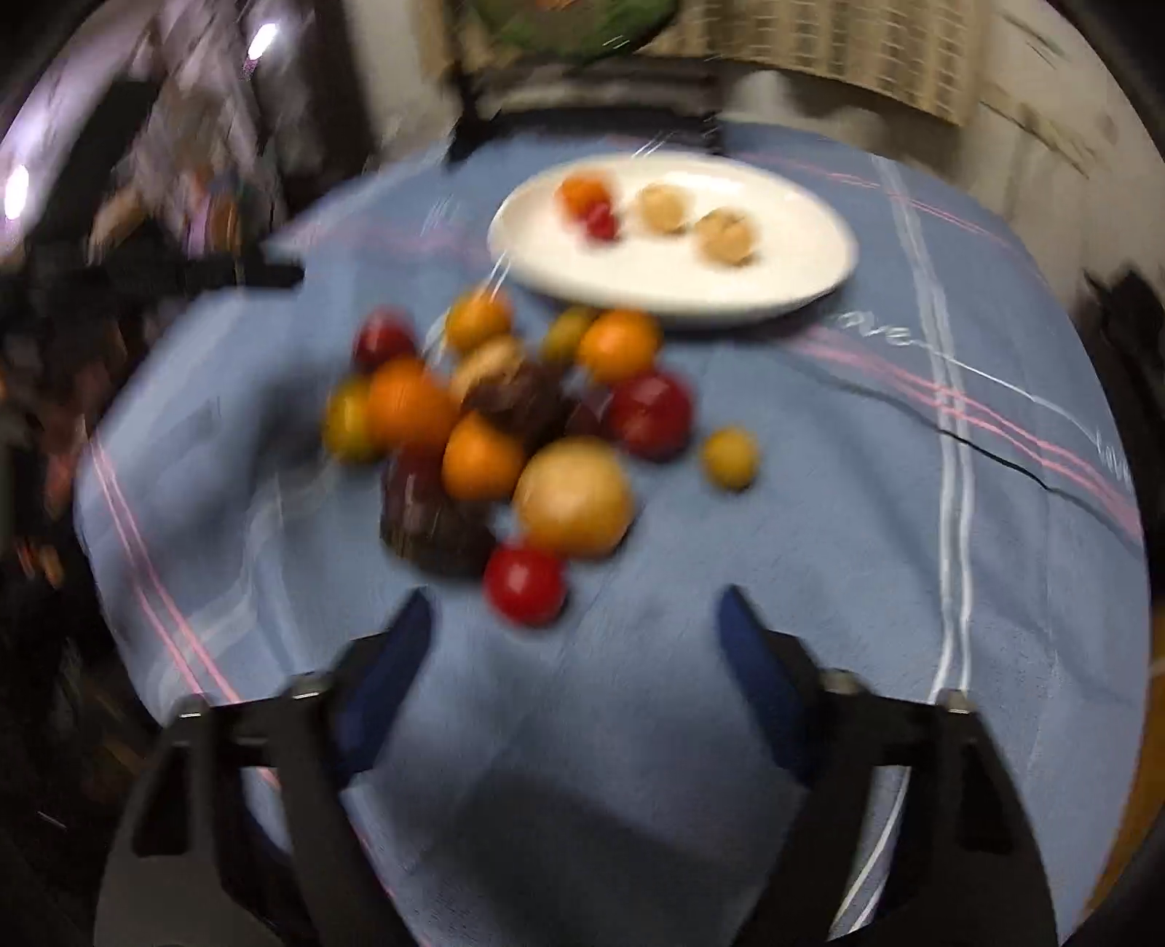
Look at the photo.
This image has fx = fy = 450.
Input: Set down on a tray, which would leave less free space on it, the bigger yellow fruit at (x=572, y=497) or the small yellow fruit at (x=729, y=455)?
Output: the bigger yellow fruit
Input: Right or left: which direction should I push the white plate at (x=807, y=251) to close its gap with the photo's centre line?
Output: left
